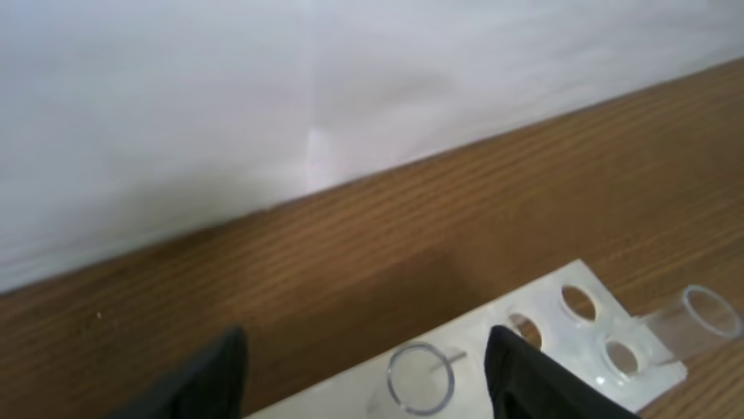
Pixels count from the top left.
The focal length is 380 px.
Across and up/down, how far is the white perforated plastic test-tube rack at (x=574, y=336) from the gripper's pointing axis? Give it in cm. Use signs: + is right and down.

[7.8, 3.3]

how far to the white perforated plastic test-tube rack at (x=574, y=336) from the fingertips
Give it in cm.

9.5

